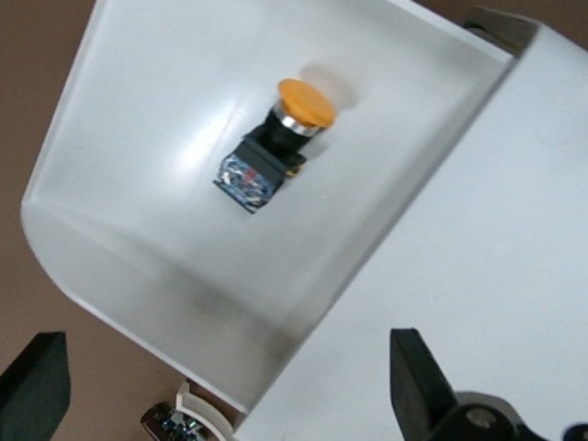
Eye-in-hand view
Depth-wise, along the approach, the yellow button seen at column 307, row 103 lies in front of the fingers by 0.154 m.
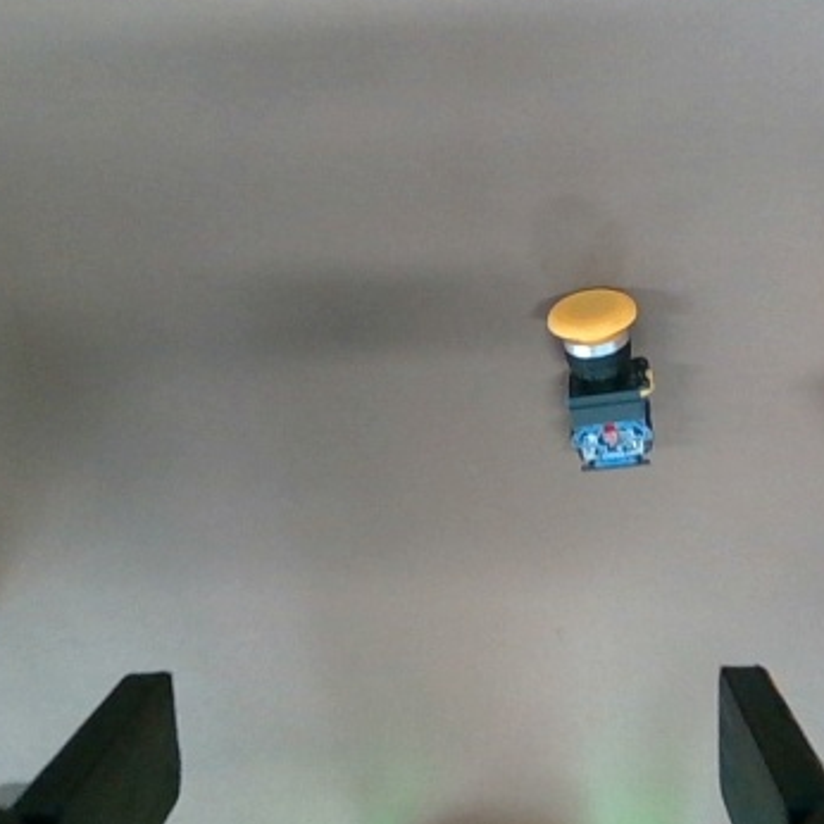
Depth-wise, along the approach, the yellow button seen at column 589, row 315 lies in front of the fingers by 0.235 m.
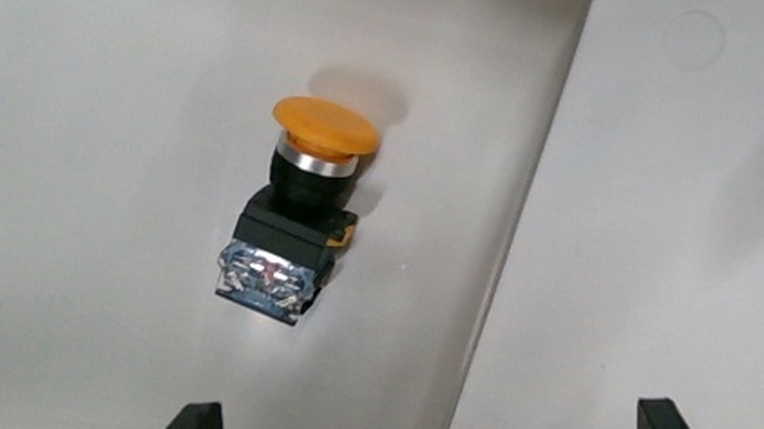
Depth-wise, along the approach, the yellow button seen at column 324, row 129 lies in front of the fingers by 0.089 m.
